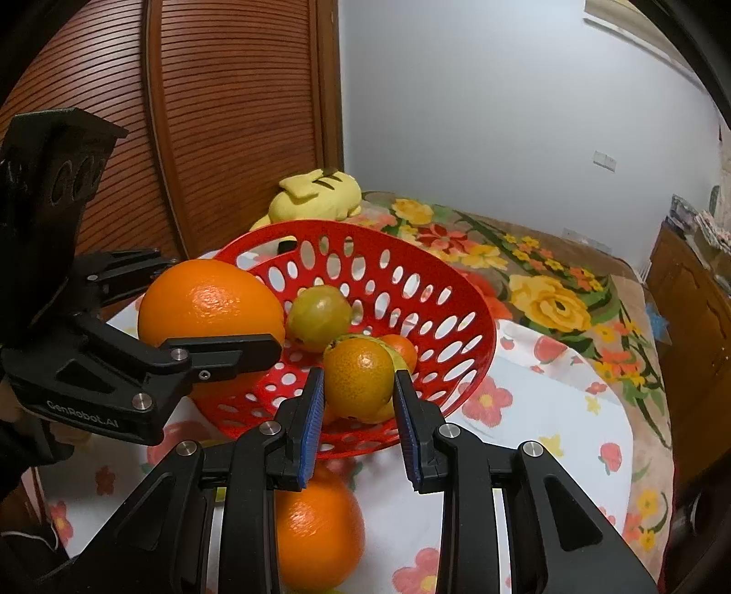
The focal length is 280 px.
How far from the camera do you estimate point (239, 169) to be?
2.696ft

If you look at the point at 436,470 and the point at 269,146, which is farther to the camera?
the point at 269,146

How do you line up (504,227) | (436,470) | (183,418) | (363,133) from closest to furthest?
1. (436,470)
2. (183,418)
3. (504,227)
4. (363,133)

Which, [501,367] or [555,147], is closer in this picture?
[501,367]

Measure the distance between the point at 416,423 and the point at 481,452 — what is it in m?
0.023

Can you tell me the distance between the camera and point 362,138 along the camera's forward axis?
1948 millimetres

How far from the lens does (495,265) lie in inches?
35.63

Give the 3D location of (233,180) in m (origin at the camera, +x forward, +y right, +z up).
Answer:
(0.821, -0.420, 0.412)

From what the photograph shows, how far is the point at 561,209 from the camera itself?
1.469 metres

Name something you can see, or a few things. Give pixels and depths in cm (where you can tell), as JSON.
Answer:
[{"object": "green-yellow fruit", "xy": [320, 318], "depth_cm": 24.8}, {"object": "small orange", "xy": [359, 379], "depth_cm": 10.5}, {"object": "flowered cloth", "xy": [524, 434], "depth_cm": 19.9}, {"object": "yellow plush toy", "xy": [315, 197], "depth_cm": 95.6}, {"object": "little tangerine", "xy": [402, 350]}]

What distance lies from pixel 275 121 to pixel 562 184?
68.08 inches

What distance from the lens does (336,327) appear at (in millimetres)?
253

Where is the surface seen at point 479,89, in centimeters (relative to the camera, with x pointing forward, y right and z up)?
(129.1, 77.6, 136.3)

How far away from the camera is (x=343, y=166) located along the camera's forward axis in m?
2.154

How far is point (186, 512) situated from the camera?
0.041 meters

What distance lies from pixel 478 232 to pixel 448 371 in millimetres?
1049

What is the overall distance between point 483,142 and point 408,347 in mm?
1866

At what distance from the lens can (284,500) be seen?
11.2 centimetres
